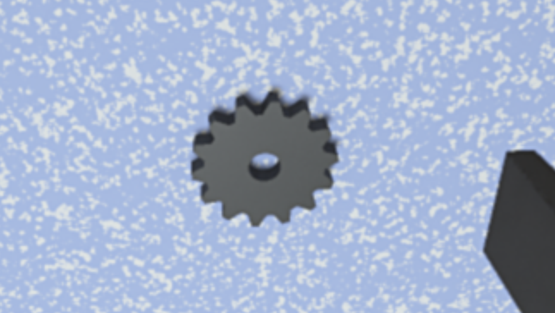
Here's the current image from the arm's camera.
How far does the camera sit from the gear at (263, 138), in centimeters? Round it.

Roughly 22 centimeters from the viewpoint.

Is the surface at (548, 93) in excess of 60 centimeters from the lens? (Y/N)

N

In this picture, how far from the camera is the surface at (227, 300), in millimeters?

About 269 millimeters from the camera.

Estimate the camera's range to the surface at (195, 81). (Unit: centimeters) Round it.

Looks like 22 centimeters.

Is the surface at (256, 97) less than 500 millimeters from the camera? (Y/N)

Y

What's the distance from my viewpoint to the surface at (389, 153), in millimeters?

It's about 241 millimeters away.

